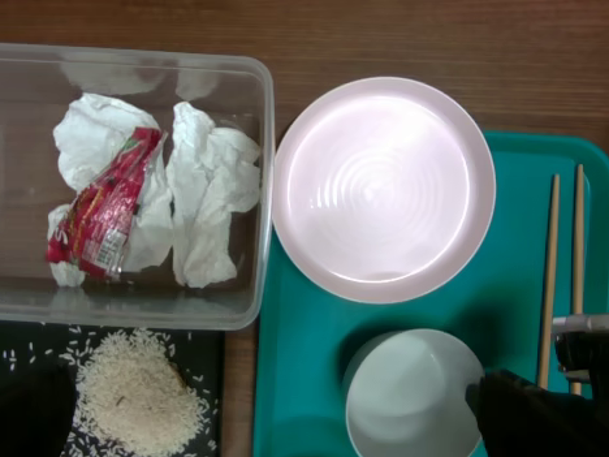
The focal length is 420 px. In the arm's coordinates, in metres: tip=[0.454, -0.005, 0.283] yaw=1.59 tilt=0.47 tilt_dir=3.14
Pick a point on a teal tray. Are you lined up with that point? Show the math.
Teal tray: at (483, 307)
Going straight down, the gripper lands at: (273, 278)
Error right in the image ≈ 0.190 m
Error up in the image ≈ -0.026 m
Image right, in the arm's axes = (cos(yaw), sin(yaw)) = (cos(1.59), sin(1.59)) = (-0.019, 1.000)
Image up, in the arm's axes = (-sin(yaw), cos(yaw)) = (-1.000, -0.019)
Move = error right * image right + error up * image up = 0.190 * (-0.019, 1.000) + (-0.026) * (-1.000, -0.019) = (0.022, 0.190) m
New position = tip + move = (0.454, -0.005) + (0.022, 0.190) = (0.476, 0.185) m
Distance to move = sqrt(0.022^2 + 0.190^2) = 0.191 m
Lined up (within 0.02 m)? 0.191 >= 0.02, so no
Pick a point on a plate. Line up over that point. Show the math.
Plate: at (385, 186)
Going straight down, the gripper lands at: (273, 278)
Error right in the image ≈ 0.098 m
Error up in the image ≈ 0.082 m
Image right, in the arm's axes = (cos(yaw), sin(yaw)) = (cos(1.59), sin(1.59)) = (-0.019, 1.000)
Image up, in the arm's axes = (-sin(yaw), cos(yaw)) = (-1.000, -0.019)
Move = error right * image right + error up * image up = 0.098 * (-0.019, 1.000) + 0.082 * (-1.000, -0.019) = (-0.084, 0.096) m
New position = tip + move = (0.454, -0.005) + (-0.084, 0.096) = (0.370, 0.091) m
Distance to move = sqrt((-0.084)^2 + 0.096^2) = 0.128 m
Lined up before moving (within 0.02 m)? 0.128 >= 0.02, so no
